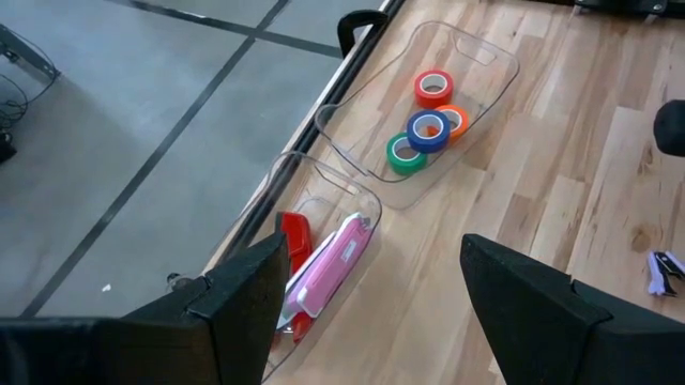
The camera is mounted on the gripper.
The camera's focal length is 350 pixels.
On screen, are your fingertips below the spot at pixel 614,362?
no
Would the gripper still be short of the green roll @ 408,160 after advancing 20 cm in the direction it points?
yes
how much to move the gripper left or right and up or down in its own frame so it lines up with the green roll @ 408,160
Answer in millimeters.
right by 81 mm, down by 70 mm
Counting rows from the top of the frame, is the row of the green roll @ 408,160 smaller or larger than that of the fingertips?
smaller
